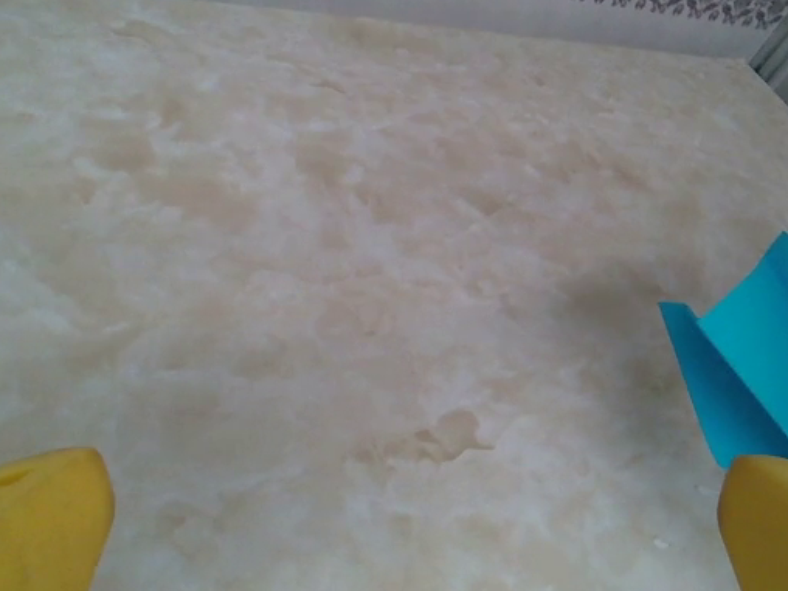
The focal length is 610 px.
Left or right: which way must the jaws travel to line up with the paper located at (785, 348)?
right
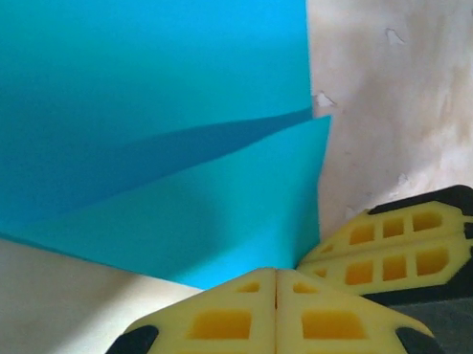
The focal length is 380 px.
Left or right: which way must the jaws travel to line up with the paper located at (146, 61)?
left
